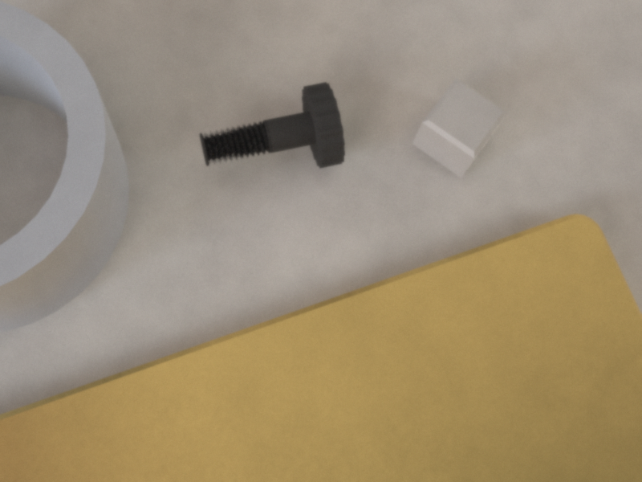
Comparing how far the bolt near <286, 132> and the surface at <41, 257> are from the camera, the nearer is the surface at <41, 257>.
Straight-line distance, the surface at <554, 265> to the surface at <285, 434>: 4.2 inches.
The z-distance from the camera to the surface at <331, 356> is 10.6 inches.
